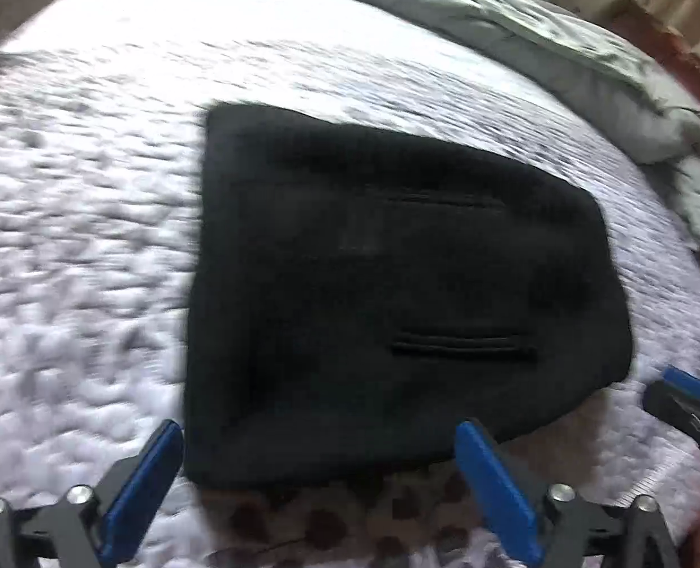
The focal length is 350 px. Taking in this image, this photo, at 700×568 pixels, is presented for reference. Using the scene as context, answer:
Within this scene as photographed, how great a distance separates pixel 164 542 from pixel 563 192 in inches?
12.95

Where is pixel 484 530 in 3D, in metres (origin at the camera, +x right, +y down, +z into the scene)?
(0.083, 0.140, 0.154)

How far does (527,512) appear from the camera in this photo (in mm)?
60

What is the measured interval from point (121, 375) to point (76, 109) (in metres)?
0.28

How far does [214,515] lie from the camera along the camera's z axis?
0.404ft

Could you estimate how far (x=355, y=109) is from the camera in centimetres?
32.4

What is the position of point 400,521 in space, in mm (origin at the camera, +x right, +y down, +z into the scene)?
(29, 120, 146)

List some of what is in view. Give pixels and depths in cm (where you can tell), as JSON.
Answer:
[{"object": "bed cover", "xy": [38, 277], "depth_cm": 14.5}, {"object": "crumpled grey-green duvet", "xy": [518, 12]}, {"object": "black pants", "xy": [376, 288], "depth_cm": 16.6}]

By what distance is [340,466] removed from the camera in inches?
4.78

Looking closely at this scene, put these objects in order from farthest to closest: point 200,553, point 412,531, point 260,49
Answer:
point 260,49 > point 412,531 > point 200,553

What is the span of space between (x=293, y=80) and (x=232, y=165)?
0.23 m

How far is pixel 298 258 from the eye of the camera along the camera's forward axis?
0.16 m

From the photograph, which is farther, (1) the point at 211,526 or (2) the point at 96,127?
(2) the point at 96,127

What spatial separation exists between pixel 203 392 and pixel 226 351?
0.064 ft

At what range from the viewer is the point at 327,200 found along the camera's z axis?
0.587 feet

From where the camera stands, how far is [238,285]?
146mm

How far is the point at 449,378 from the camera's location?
0.16 m
